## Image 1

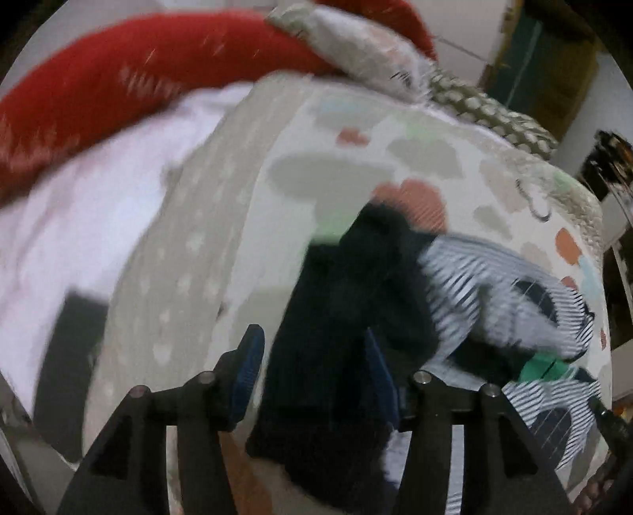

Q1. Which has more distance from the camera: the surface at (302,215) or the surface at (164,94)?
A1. the surface at (164,94)

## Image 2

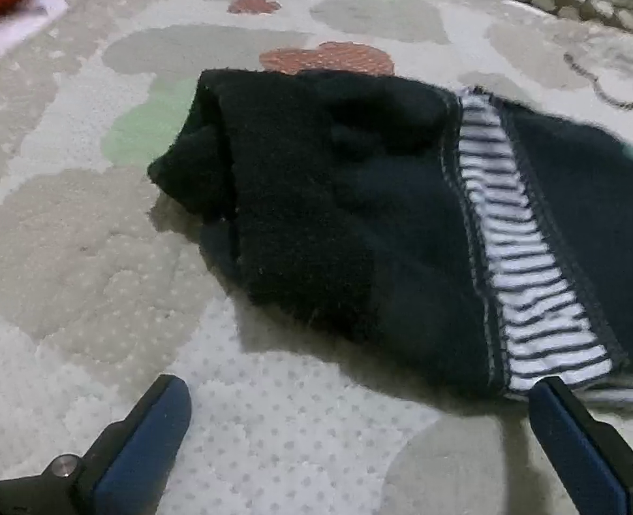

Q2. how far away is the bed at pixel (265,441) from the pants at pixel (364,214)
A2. 7.2 centimetres

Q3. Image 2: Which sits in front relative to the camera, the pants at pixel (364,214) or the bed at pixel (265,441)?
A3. the bed

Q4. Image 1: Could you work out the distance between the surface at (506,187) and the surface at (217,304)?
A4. 43.6 centimetres

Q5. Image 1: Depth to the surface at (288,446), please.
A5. 11.3 centimetres

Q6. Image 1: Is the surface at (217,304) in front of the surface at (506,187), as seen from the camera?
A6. yes

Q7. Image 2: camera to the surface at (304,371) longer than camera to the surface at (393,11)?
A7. no

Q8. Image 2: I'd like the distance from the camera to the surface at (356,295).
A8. 10.4 centimetres

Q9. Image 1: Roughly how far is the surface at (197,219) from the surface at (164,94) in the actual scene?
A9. 33.3 centimetres

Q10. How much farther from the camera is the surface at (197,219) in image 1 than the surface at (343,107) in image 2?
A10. 6.8 centimetres

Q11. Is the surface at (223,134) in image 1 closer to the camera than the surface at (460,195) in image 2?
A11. no

